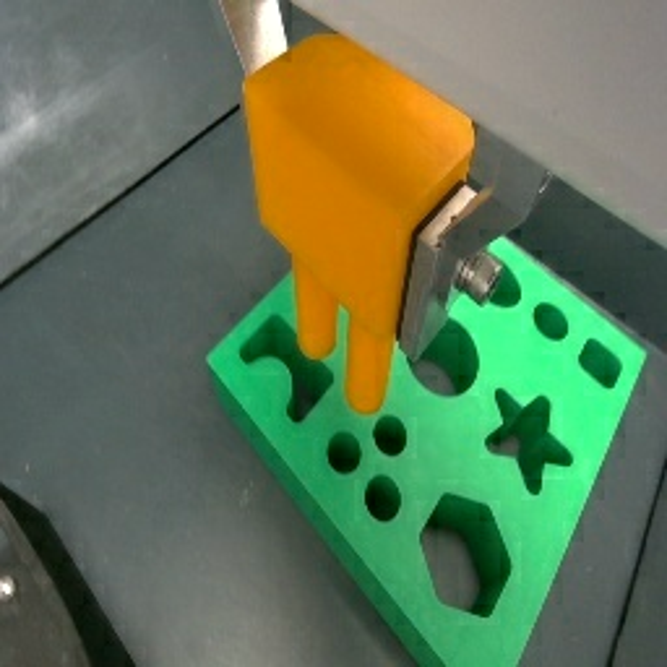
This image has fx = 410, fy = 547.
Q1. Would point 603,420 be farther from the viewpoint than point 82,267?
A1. No.

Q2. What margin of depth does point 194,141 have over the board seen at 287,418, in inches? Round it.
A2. 7

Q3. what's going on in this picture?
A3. a robot gripper is at work above a dark grey surface, where a green block with variously shaped holes is sitting.

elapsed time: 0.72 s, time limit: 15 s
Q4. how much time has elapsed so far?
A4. 0.72 s

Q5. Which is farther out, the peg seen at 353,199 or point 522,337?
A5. point 522,337

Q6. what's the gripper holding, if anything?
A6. it's holding an orange piece with rounded prongs pointing down.

